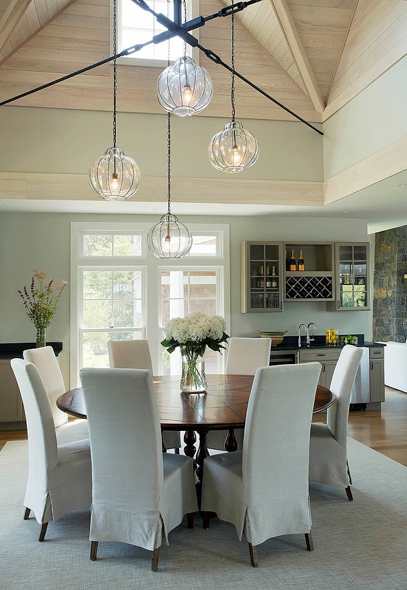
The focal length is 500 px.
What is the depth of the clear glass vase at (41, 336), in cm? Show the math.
Edges: (41, 328), (40, 347)
Actual size ≈ 20.6 cm
Size in pixels = √((41 − 40)² + (347 − 328)²) = 19 px
Distance = focal length × actual size / size in pixels = 500 × 20.6 / 19 = 542.1 cm
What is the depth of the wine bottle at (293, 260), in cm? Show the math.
Edges: (292, 249), (292, 271)
Actual size ≈ 29.0 cm
Size in pixels = 271 − 249 = 22 px
Distance = focal length × actual size / size in pixels = 500 × 29.0 / 22 = 659.1 cm
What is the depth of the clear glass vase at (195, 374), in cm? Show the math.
Edges: (189, 355), (189, 394)
Actual size ≈ 28.1 cm
Size in pixels = 394 − 355 = 39 px
Distance = focal length × actual size / size in pixels = 500 × 28.1 / 39 = 360.3 cm
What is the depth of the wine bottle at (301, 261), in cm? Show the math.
Edges: (301, 249), (301, 271)
Actual size ≈ 28.5 cm
Size in pixels = 271 − 249 = 22 px
Distance = focal length × actual size / size in pixels = 500 × 28.5 / 22 = 647.7 cm
